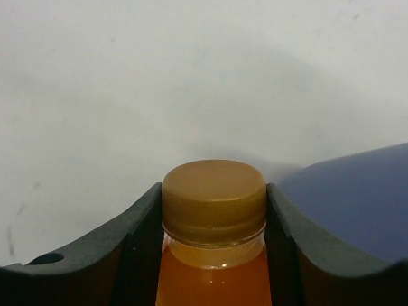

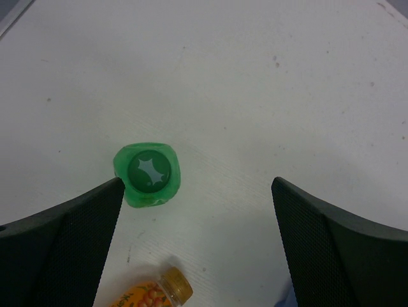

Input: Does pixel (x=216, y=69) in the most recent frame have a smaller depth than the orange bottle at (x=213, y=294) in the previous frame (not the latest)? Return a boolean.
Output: false
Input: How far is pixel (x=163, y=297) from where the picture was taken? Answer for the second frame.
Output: approximately 27.2 cm
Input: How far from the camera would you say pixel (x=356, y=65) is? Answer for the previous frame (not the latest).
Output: approximately 45.3 cm
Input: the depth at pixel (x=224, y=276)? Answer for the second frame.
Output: approximately 32.7 cm
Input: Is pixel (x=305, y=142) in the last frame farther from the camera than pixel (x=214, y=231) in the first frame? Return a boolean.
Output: true
